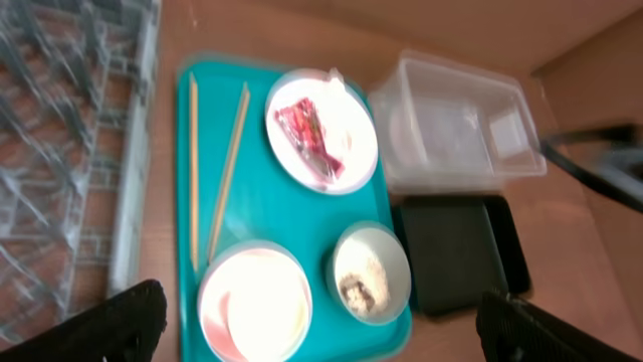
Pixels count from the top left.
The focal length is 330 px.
<question>camera to the point at x=377, y=160 distance pls
1) 161.3 cm 2) 52.5 cm 3) 92.1 cm 4) 30.0 cm</question>
<answer>2</answer>
<question>Figure out whether the point at x=76, y=297 or the point at x=350, y=56 is nearer the camera.
1) the point at x=350, y=56 2) the point at x=76, y=297</question>
<answer>2</answer>
<question>Which one is farther, camera-wise: the point at x=156, y=176 or the point at x=479, y=175?
1) the point at x=156, y=176 2) the point at x=479, y=175</question>
<answer>2</answer>
<question>I'd like to know the distance between the point at x=156, y=176 and the point at x=76, y=297.
1) 25.7 cm 2) 14.2 cm 3) 7.9 cm 4) 46.5 cm</question>
<answer>2</answer>
<question>quick q: the point at x=537, y=211 under 100 cm from the cam?
1) No 2) Yes</question>
<answer>2</answer>
<question>What depth does the camera see the point at x=485, y=224 at?
1) 39.4 cm 2) 154.3 cm 3) 97.9 cm 4) 62.1 cm</question>
<answer>4</answer>
